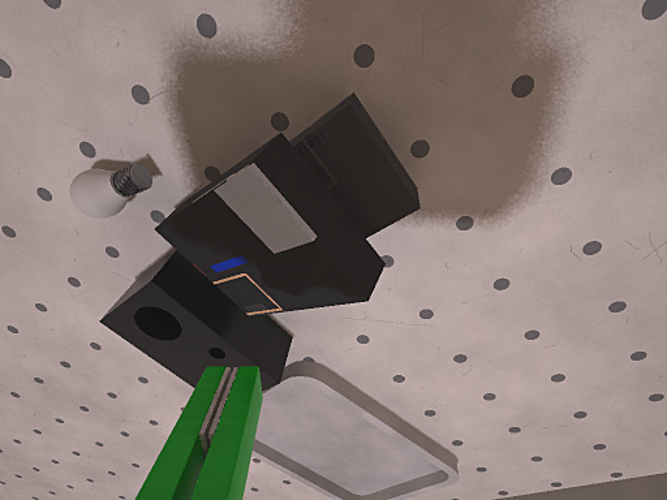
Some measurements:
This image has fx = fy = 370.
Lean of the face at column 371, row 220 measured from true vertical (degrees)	90°
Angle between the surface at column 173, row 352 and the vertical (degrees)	90°
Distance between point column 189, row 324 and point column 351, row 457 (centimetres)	19.2 centimeters
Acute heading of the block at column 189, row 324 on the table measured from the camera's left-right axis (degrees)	51°
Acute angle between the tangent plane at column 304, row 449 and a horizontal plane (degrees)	0°
